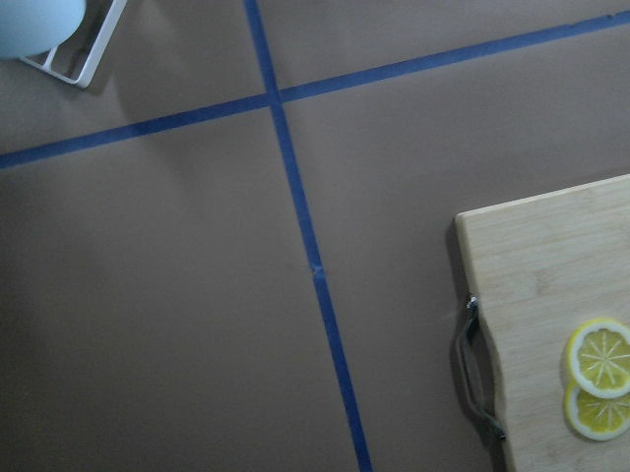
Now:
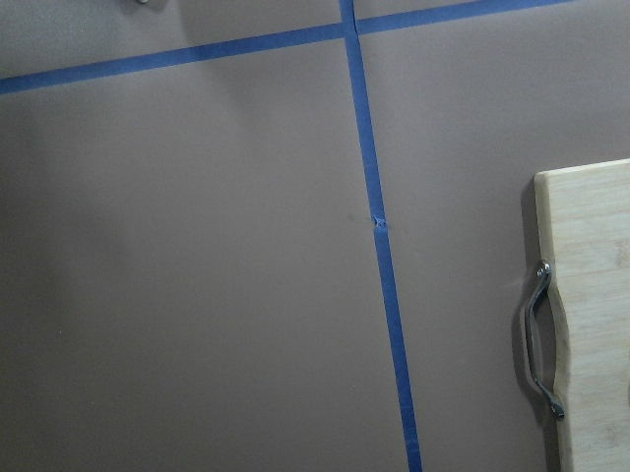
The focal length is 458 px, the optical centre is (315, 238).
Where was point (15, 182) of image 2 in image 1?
out of view
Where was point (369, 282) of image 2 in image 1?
[313, 326]
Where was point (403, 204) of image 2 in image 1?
[337, 251]
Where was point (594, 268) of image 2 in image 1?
[516, 298]
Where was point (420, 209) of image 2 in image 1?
[354, 255]
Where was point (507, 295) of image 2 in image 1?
[442, 328]
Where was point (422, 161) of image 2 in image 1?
[351, 211]
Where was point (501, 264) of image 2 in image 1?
[433, 299]
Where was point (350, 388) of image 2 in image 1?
[304, 428]
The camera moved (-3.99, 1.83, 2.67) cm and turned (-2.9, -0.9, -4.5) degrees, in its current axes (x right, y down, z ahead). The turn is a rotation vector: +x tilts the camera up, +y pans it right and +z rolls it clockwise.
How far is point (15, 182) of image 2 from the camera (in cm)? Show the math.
In image 1: out of view, so can't triangulate
Depth: about 31.5 cm
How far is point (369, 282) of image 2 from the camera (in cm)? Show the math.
In image 1: (313, 326)
Lens distortion: small
Corrected for the turn = (313, 326) rotated by (2.9, 0.9, 4.5) degrees = (314, 302)
Disparity in x = 314 - 369 = -55 px
Pixels from centre = 314 - 315 = -1 px
Depth = (focal length * move right - pixels from centre * move ahead) / disparity = (458 * (-3.99) - (-1) * 2.67) / (-55) = (-1827.42 - (-2.67)) / (-55) = -1824.75 / (-55) = 33.2 cm
